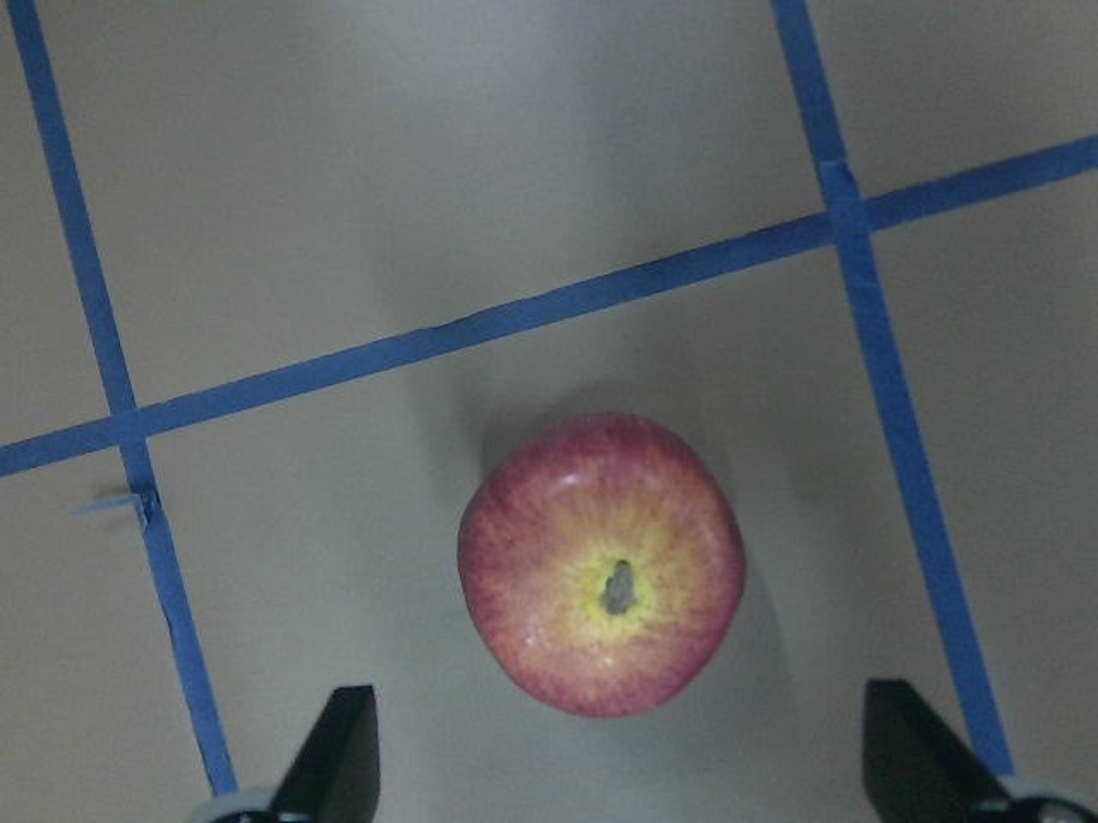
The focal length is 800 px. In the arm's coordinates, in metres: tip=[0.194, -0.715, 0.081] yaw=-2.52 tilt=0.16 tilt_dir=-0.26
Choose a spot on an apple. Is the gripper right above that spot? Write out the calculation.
Apple: at (601, 547)
Going straight down, the gripper lands at: (621, 638)
Error right in the picture ≈ -0.005 m
Error up in the picture ≈ 0.023 m
Picture right, in the arm's axes = (cos(yaw), sin(yaw)) = (cos(-2.52), sin(-2.52)) = (-0.813, -0.582)
Picture up, in the arm's axes = (-sin(yaw), cos(yaw)) = (0.582, -0.813)
Move = error right × picture right + error up × picture up = -0.005 × (-0.813, -0.582) + 0.023 × (0.582, -0.813) = (0.017, -0.016) m
Target = tip + move = (0.194, -0.715) + (0.017, -0.016) = (0.211, -0.731) m
Distance to move = √(0.017² + (-0.016)²) = 0.023 m
Lined up (within 0.02 m)? 0.023 ≥ 0.02, so no
